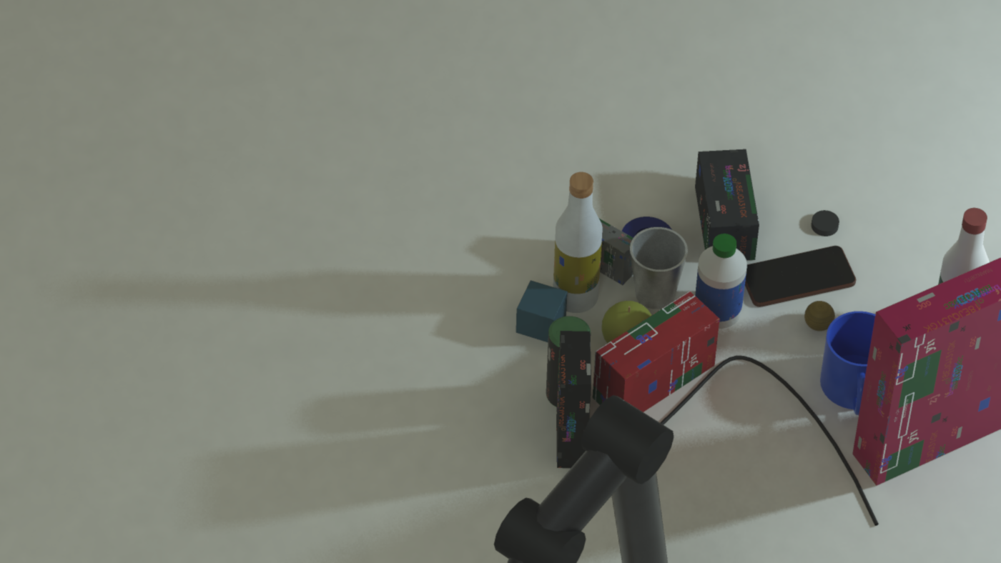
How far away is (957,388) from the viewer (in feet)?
13.435

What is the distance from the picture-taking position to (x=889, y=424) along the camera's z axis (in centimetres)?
407.4

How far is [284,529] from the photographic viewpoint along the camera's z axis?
4119 mm

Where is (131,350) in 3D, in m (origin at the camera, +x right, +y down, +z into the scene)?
(-0.477, 0.089, 4.292)

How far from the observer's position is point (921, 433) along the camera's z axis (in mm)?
4133

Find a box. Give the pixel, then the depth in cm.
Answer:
[573, 395], 406.5 cm

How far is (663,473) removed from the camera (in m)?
4.182

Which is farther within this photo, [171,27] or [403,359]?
[171,27]

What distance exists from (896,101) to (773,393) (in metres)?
0.544

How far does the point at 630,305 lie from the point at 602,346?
4.39 inches

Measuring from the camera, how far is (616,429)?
350.1cm

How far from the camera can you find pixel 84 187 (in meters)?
4.465

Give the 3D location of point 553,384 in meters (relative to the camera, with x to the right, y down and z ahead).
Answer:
(0.068, 0.130, 4.207)

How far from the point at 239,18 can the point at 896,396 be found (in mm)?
1175

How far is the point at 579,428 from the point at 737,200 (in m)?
0.440

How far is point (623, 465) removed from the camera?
350.3 centimetres

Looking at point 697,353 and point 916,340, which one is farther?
point 697,353
